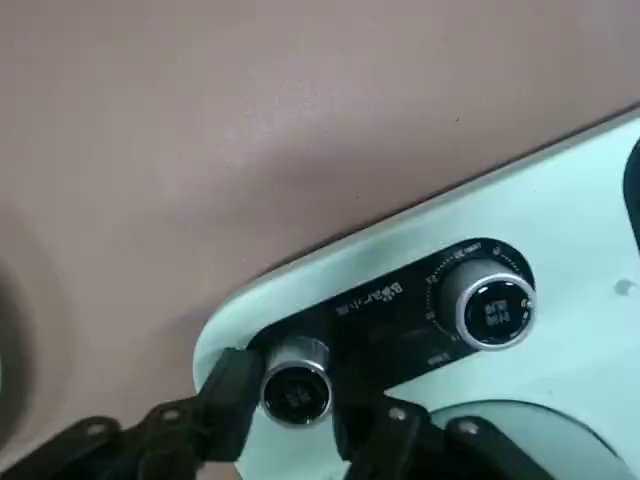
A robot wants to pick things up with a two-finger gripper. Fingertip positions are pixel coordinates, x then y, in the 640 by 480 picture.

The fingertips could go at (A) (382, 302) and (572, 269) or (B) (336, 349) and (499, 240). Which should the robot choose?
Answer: A

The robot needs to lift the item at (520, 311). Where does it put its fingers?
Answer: [[430, 349], [526, 249]]

